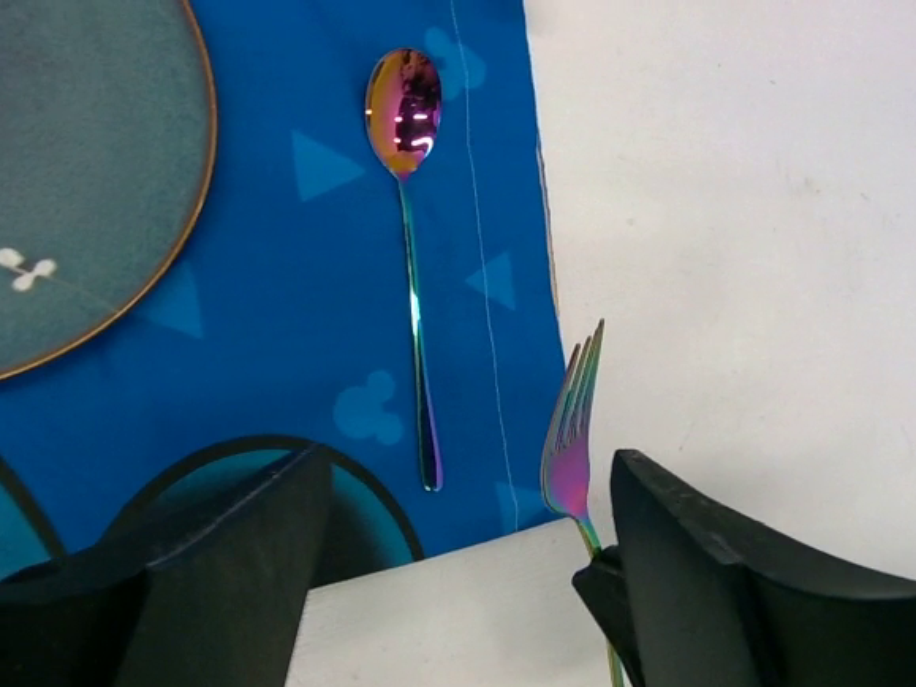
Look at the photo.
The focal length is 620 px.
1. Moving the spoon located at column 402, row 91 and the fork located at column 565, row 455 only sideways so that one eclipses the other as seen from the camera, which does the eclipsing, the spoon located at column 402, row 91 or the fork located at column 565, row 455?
the fork
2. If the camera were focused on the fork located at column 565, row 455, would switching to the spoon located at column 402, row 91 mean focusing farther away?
yes
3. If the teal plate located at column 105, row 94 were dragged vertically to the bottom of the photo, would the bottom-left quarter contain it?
yes
